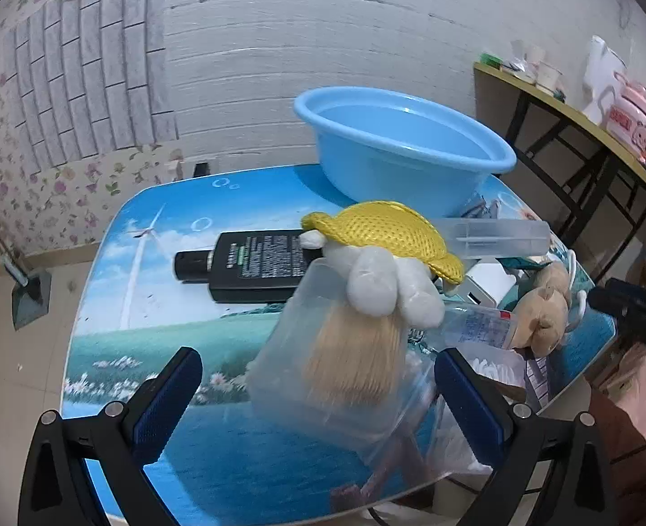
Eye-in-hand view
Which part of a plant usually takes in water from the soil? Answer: The roots
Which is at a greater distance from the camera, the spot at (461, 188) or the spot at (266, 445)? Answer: The spot at (461, 188).
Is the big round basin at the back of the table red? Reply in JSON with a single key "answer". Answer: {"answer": "no"}
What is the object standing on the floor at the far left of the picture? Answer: It looks like a grey dustpan with an upright handle.
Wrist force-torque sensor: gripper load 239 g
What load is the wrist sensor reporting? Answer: 239 g
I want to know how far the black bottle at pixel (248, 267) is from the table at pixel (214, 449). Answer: 124 millimetres.
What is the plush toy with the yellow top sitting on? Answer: A clear plastic container
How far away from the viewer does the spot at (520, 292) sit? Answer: 222 millimetres.
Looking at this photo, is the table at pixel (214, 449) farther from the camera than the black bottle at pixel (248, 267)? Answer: No.
